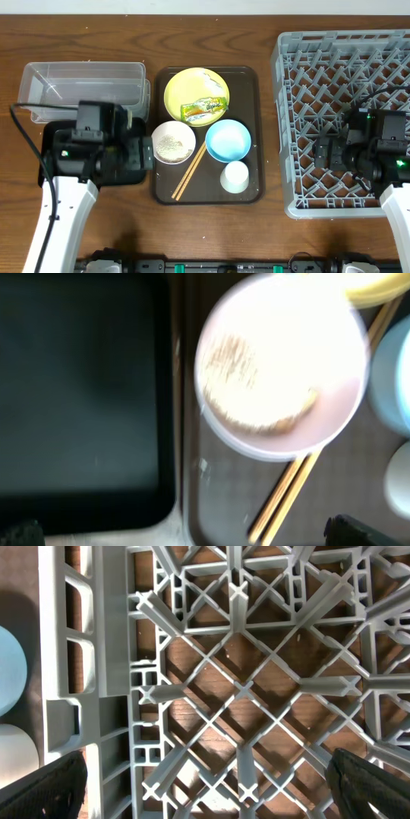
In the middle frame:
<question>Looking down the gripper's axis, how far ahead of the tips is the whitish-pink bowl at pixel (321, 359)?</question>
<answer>The whitish-pink bowl at pixel (321, 359) is 159 mm ahead.</answer>
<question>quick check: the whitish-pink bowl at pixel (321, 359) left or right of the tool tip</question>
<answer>I'm going with right.</answer>
